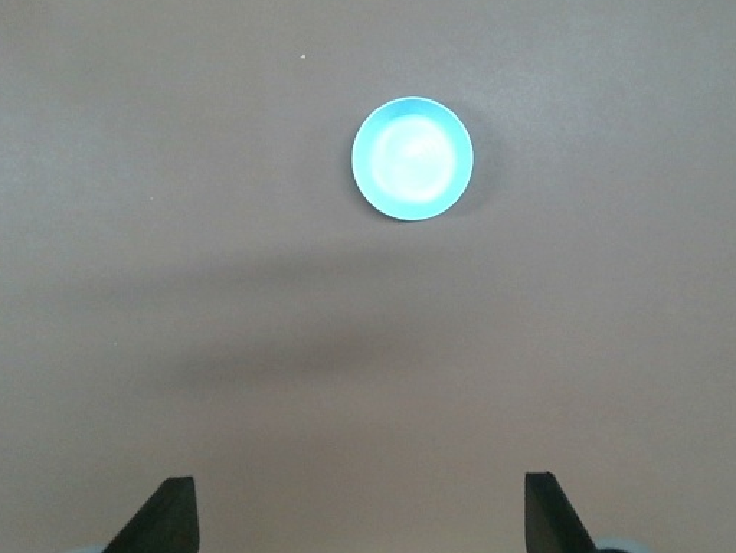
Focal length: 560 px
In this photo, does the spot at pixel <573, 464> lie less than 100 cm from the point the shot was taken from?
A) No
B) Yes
B
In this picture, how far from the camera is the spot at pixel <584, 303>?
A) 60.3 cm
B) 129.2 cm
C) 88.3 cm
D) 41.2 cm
A
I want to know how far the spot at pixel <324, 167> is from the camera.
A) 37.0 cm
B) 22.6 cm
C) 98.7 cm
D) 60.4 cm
D
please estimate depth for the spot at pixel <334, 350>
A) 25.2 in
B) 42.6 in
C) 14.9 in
A
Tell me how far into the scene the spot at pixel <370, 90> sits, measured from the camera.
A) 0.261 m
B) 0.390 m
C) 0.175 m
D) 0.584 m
D
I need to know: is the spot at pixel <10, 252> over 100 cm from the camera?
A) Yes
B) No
B
